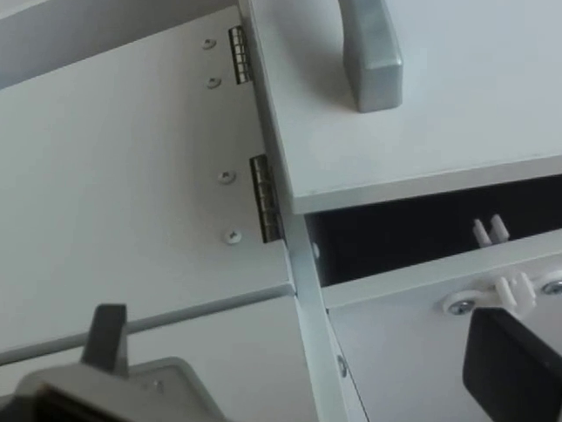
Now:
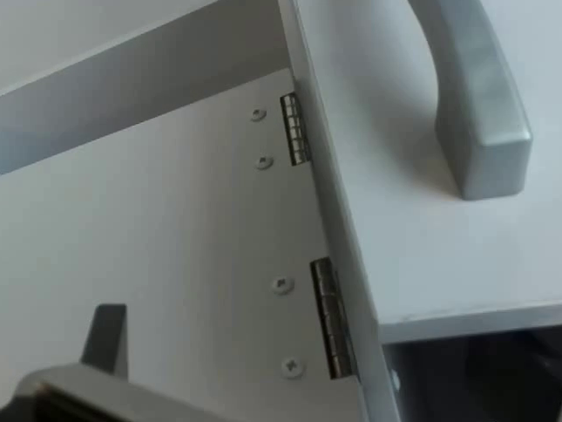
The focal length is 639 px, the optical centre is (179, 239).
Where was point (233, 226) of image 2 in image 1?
[186, 133]
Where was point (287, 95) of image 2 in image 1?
[235, 27]
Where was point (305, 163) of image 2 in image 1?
[248, 82]
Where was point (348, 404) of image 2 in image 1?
[275, 260]
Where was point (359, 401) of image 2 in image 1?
[284, 258]
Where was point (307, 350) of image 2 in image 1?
[245, 224]
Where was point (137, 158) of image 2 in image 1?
[101, 80]
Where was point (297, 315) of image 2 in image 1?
[238, 199]
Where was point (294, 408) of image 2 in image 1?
[234, 267]
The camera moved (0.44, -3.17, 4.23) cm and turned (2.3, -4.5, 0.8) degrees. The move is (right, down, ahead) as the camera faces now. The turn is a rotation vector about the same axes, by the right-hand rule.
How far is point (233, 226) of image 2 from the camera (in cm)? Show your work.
Same point in image 1: (186, 133)
Lens distortion: small
Without the rotation = (186, 133) rotated by (-2.3, 4.5, -0.8) degrees = (235, 158)
Shift in y = 158 - 226 = -68 px
Pixels from centre = 158 - 239 = -81 px
Depth = (focal length * move down - pixels from centre * move ahead) / shift = (639 * (-3.17) - (-81) * 4.23) / (-68) = (-2025.63 - (-342.63)) / (-68) = -1683 / (-68) = 24.8 cm
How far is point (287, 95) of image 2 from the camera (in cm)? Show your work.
Same point in image 1: (235, 27)
Lens distortion: small
Without the rotation = (235, 27) rotated by (-2.3, 4.5, -0.8) degrees = (282, 52)
Shift in y = 52 - 95 = -43 px
Pixels from centre = 52 - 239 = -187 px
Depth = (focal length * move down - pixels from centre * move ahead) / shift = (639 * (-3.17) - (-187) * 4.23) / (-43) = (-2025.63 - (-791.01)) / (-43) = -1234.62 / (-43) = 28.7 cm
